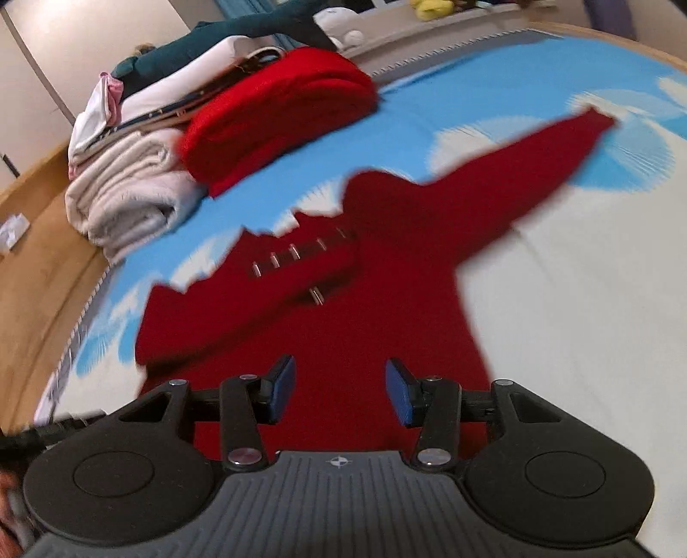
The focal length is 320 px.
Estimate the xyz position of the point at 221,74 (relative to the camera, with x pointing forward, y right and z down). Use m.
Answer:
(0.756, -0.358, -0.649)

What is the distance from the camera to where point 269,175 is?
0.83m

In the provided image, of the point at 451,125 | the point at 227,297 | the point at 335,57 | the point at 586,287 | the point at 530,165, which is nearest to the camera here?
the point at 586,287

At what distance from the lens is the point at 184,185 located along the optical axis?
35.15 inches

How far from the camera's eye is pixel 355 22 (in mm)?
999

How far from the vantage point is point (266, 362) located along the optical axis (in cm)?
37.4

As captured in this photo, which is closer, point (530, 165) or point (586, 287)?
point (586, 287)

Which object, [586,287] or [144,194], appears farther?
[144,194]

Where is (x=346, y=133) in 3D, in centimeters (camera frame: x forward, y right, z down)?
(79.1, 1.5, -42.1)

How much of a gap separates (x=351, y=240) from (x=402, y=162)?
0.24m

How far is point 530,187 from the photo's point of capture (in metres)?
0.34

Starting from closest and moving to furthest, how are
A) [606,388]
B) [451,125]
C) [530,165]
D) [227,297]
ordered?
[606,388], [530,165], [227,297], [451,125]

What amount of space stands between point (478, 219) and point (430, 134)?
1.107ft

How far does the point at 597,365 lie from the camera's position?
0.683 ft

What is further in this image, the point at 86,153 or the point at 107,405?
the point at 86,153

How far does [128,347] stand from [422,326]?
0.67 meters

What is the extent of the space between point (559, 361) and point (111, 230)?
132.2 cm

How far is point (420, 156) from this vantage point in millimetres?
552

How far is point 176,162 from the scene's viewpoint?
0.89 metres

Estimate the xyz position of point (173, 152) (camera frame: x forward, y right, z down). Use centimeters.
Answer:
(85.6, -53.6, -44.1)

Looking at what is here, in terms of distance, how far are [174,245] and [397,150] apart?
2.246 feet

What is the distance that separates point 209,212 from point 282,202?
0.33 m

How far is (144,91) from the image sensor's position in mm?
783
